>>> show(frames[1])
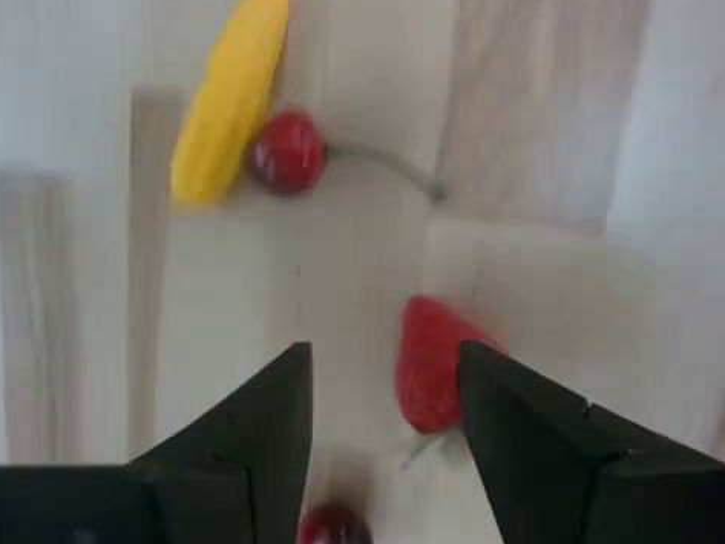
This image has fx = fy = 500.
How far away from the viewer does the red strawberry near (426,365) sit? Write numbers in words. One hundred thirty-four millimetres
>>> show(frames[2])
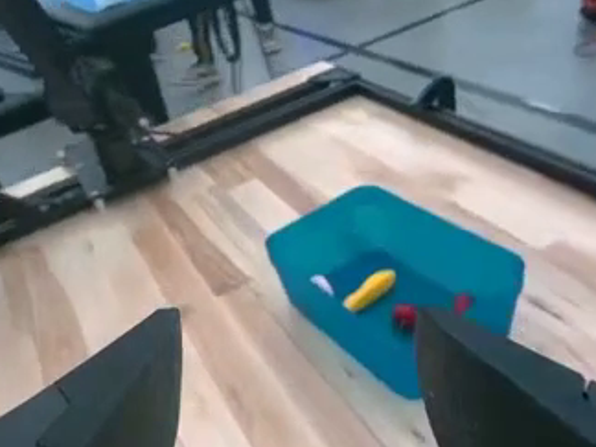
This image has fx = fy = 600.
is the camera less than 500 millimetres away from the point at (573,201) No
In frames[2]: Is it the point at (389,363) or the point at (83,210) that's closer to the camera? The point at (389,363)
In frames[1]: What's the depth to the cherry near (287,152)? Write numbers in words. One hundred twenty-nine millimetres
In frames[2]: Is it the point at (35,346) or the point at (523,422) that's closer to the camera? The point at (523,422)
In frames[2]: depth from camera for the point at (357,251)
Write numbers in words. Five hundred ninety millimetres
